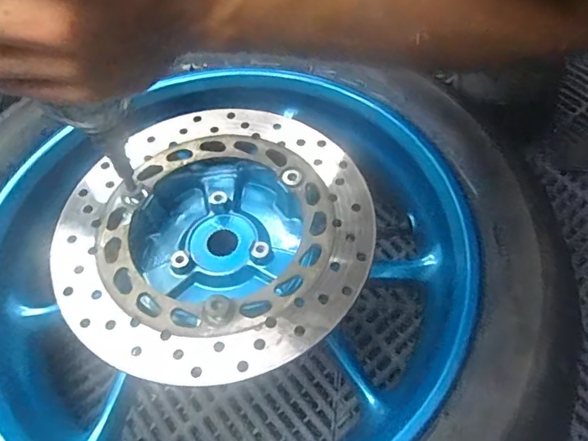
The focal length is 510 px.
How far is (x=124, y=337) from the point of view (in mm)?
327

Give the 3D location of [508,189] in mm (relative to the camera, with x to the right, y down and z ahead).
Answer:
(165, -24, 387)

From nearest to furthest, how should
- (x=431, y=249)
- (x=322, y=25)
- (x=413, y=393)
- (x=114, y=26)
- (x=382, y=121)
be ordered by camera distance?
(x=114, y=26) → (x=322, y=25) → (x=413, y=393) → (x=431, y=249) → (x=382, y=121)

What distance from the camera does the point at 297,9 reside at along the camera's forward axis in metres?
0.285

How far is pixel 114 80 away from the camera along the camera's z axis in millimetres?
248

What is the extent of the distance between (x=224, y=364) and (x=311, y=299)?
2.67 inches

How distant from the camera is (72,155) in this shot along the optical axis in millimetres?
462

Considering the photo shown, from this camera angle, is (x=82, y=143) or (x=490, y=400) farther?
(x=82, y=143)

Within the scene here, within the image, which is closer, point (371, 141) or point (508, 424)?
point (508, 424)

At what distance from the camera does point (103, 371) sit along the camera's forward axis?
1.559 feet

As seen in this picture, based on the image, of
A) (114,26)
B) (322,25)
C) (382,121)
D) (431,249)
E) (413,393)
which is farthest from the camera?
(382,121)

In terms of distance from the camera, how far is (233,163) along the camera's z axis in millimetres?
425

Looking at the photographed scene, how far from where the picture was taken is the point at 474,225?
1.260 feet

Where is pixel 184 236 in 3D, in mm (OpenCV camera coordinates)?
(-85, 12, 401)

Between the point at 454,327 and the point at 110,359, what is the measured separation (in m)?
0.225

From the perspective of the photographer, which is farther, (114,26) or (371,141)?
(371,141)

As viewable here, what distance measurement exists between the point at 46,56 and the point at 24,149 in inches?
10.19

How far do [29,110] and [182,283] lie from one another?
0.221 metres

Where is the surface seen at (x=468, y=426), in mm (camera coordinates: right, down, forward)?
(105, 124, 303)

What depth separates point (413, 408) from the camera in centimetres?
31.9

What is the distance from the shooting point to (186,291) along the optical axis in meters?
0.378

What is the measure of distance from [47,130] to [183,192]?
141mm

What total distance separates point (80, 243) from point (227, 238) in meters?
0.103
